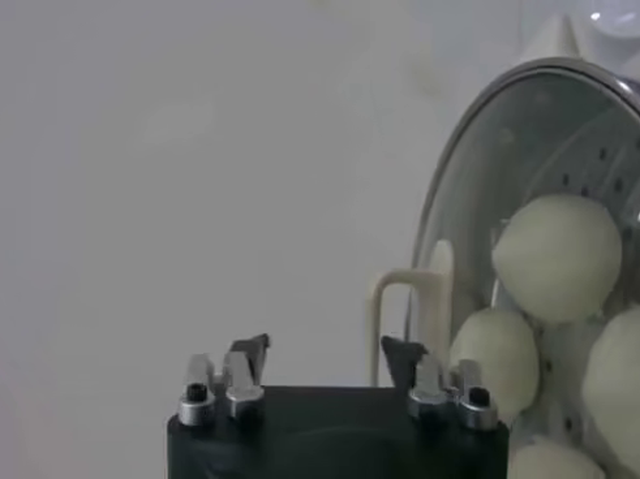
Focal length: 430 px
Prompt: The spot at pixel <434, 68> is less than 100 centimetres from camera, true?
Response: yes

Prompt: The spot at pixel <258, 249> to the spot at pixel <434, 68>, how far in cm? Digits only.
Response: 35.7

Prompt: Determine whether the spot at pixel <130, 329> is positioned at a distance of less than 80 centimetres from the camera.
Response: yes

Prompt: So how far is the spot at pixel <360, 124> from the spot at pixel <130, 329> in cm? Digits only.
Response: 41.4

Prompt: What distance is the spot at pixel <360, 124> from the camera at in cm? Digits only.
Response: 59.9

